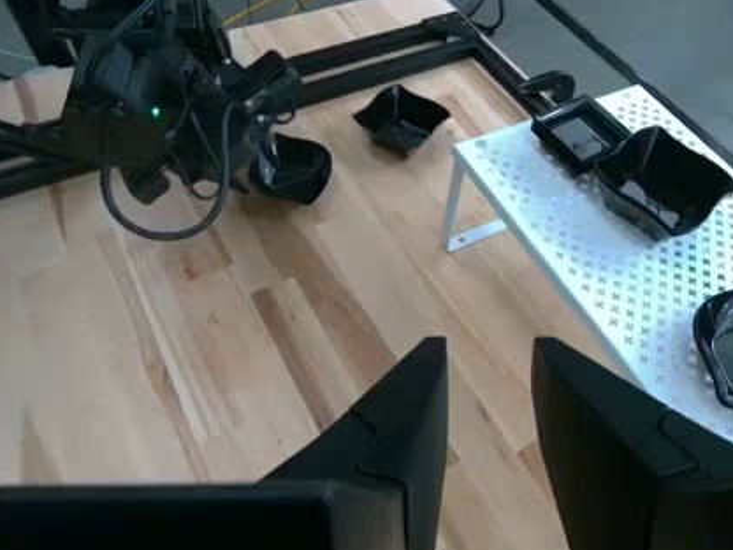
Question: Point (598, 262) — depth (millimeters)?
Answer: About 411 millimeters.

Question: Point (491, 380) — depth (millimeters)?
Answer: About 508 millimeters.

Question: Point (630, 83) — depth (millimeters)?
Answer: About 2158 millimeters.

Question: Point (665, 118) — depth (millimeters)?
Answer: About 503 millimeters.

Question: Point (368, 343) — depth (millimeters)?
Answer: About 532 millimeters.

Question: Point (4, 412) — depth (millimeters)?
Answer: About 504 millimeters.

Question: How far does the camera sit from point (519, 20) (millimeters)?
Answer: About 2387 millimeters.

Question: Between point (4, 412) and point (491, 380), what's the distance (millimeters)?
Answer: About 402 millimeters.

